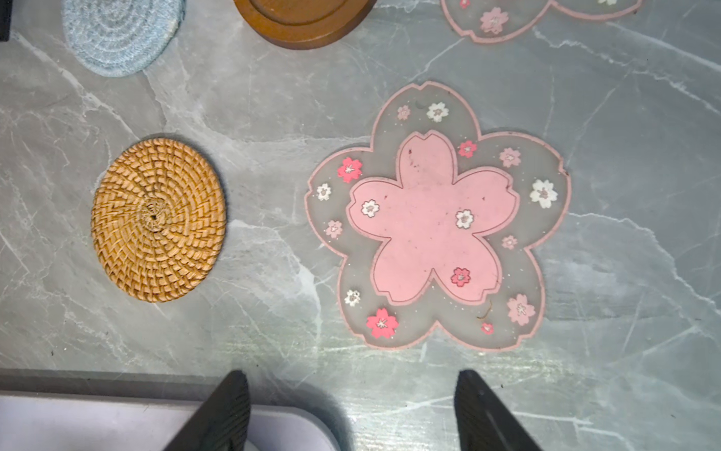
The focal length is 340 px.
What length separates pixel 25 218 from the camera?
10.58 inches

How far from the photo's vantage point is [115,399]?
245mm

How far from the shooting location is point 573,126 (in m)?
0.197

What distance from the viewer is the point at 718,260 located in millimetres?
188

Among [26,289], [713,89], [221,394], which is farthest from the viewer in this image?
[26,289]

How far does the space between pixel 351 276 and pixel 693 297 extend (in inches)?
7.33

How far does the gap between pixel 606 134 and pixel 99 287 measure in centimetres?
35.3

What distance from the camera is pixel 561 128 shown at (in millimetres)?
198

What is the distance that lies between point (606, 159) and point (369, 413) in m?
0.198

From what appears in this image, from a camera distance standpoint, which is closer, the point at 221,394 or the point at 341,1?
the point at 221,394

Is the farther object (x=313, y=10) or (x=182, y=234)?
(x=182, y=234)

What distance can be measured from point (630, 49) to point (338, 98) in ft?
0.561

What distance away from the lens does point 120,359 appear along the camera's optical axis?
0.840 feet

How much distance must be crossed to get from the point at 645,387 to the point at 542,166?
12.2 centimetres

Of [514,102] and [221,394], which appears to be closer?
[221,394]

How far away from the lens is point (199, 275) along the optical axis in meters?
0.236

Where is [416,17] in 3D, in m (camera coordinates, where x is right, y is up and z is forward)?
(0.035, 0.124, 0.210)

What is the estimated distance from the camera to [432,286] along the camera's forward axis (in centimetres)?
21.4

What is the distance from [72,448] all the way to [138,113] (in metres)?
0.235

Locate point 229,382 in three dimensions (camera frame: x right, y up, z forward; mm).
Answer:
(-34, -37, 90)

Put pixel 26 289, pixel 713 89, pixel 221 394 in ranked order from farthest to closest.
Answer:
1. pixel 26 289
2. pixel 713 89
3. pixel 221 394

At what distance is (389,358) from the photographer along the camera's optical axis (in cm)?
22.1

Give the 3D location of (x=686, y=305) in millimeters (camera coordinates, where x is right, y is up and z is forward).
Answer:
(173, -39, 192)
